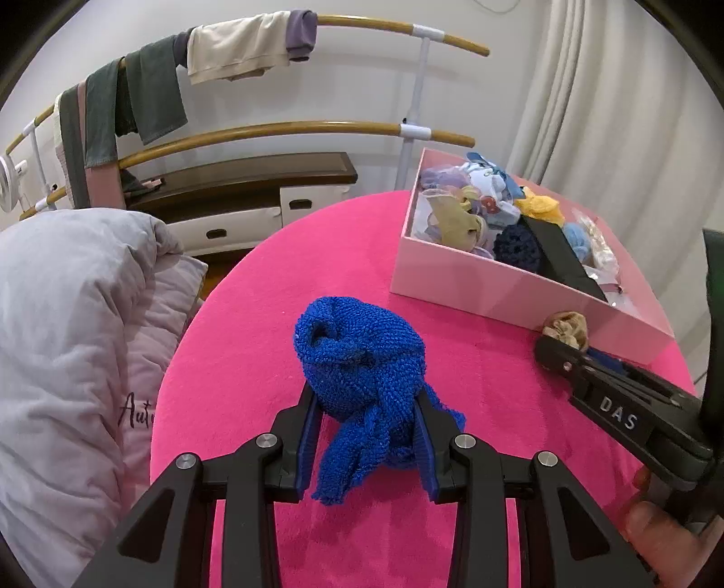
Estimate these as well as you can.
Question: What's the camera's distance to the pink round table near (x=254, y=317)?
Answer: 18.4 cm

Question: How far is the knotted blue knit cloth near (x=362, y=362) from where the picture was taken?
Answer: 9.8 cm

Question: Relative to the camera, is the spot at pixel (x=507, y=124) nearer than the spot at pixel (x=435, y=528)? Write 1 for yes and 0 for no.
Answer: 0

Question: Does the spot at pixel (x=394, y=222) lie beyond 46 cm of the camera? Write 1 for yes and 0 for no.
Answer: 0

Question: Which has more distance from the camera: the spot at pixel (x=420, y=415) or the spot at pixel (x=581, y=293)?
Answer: The spot at pixel (x=581, y=293)

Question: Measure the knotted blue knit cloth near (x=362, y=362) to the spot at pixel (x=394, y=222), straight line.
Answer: 21.9 cm

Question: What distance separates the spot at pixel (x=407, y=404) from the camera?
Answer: 9.4 cm

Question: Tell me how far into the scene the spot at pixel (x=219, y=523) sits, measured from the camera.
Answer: 9.2 cm

